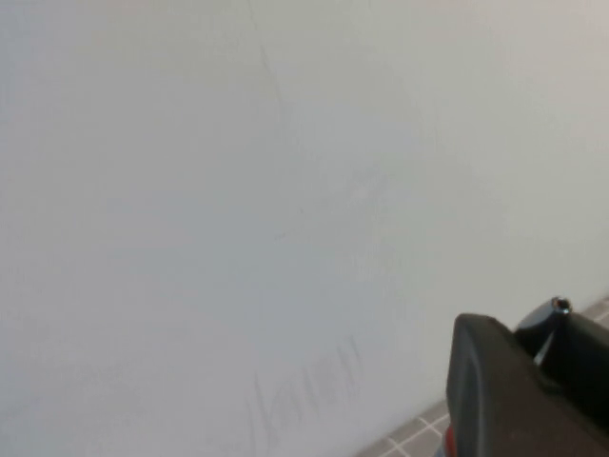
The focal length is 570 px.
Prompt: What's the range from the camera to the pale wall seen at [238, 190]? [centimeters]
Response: 52.7 cm

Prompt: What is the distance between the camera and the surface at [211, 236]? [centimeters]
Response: 52.6 cm

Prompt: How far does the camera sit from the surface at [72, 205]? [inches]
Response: 18.5 in

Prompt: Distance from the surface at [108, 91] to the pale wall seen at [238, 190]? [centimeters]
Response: 13.7 cm

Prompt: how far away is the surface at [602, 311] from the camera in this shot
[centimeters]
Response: 78.4 cm

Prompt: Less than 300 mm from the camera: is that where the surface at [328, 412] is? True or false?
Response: False

